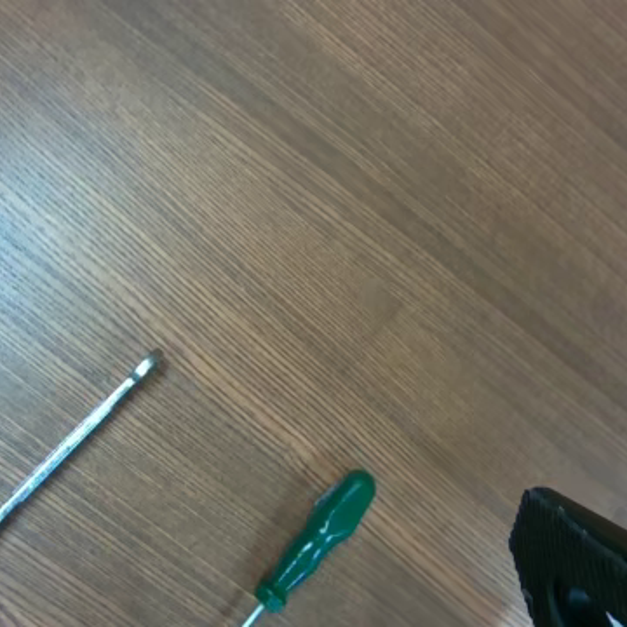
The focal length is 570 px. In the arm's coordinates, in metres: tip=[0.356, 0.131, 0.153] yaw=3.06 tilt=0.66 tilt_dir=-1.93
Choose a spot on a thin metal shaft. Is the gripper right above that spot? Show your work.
Thin metal shaft: pixel (148, 366)
Where the gripper would land: (169, 452)
Offset right in the image ≈ -0.011 m
Offset up in the image ≈ 0.038 m
Image right, in the arm's axes = (cos(yaw), sin(yaw)) = (cos(3.06), sin(3.06)) = (-0.997, 0.082)
Image up, in the arm's axes = (-sin(yaw), cos(yaw)) = (-0.082, -0.997)
Move = offset right × image right + offset up × image up = -0.011 × (-0.997, 0.082) + 0.038 × (-0.082, -0.997) = (0.008, -0.039) m
New position = tip + move = (0.356, 0.131) + (0.008, -0.039) = (0.364, 0.092) m
Length of the move = √(0.008² + (-0.039)²) = 0.040 m
Lined up (within 0.02 m)? 0.040 ≥ 0.02, so no
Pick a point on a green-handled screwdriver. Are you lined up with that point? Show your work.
Green-handled screwdriver: pixel (342, 505)
Where the gripper would land: (169, 452)
Offset right in the image ≈ 0.078 m
Offset up in the image ≈ -0.024 m
Image right, in the arm's axes = (cos(yaw), sin(yaw)) = (cos(3.06), sin(3.06)) = (-0.997, 0.082)
Image up, in the arm's axes = (-sin(yaw), cos(yaw)) = (-0.082, -0.997)
Move = offset right × image right + offset up × image up = 0.078 × (-0.997, 0.082) + (-0.024) × (-0.082, -0.997) = (-0.076, 0.030) m
New position = tip + move = (0.356, 0.131) + (-0.076, 0.030) = (0.280, 0.161) m
Length of the move = √((-0.076)² + 0.030²) = 0.082 m
Lined up (within 0.02 m)? 0.082 ≥ 0.02, so no
